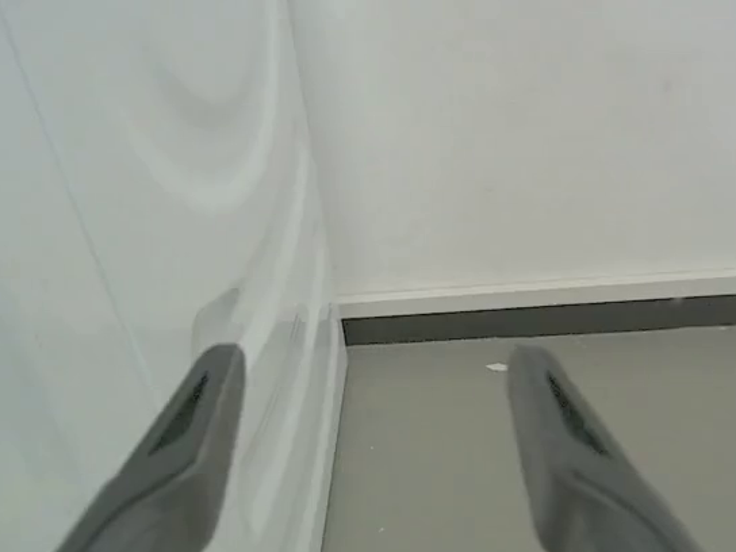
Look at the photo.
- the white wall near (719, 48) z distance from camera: 63 centimeters
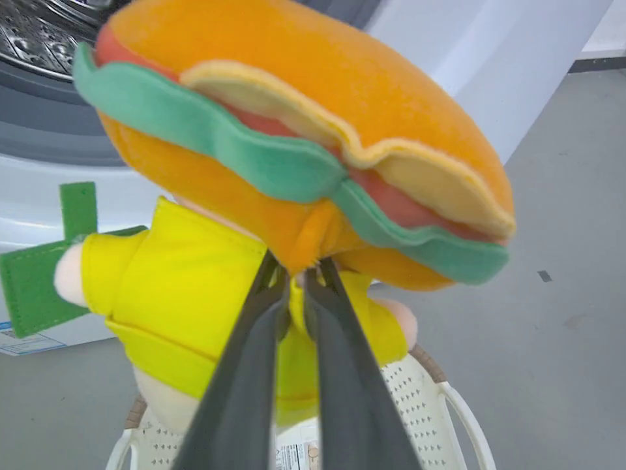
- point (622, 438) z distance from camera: 40 centimeters
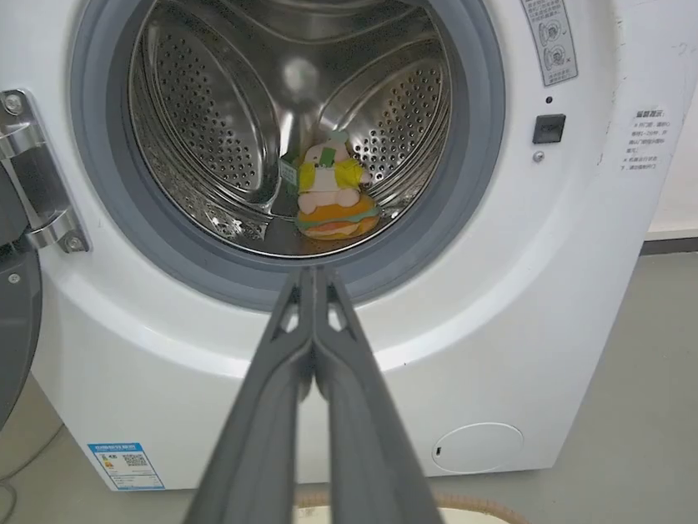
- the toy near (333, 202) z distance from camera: 67 centimeters
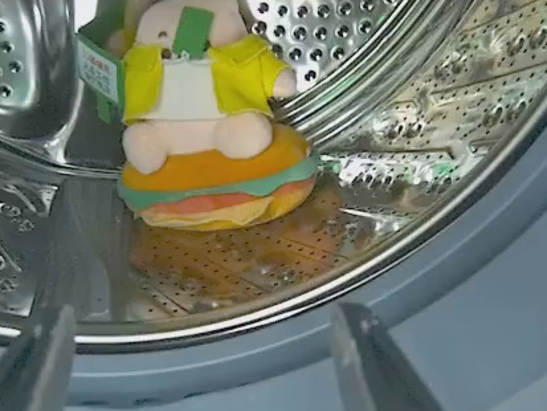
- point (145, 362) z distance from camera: 23 centimeters
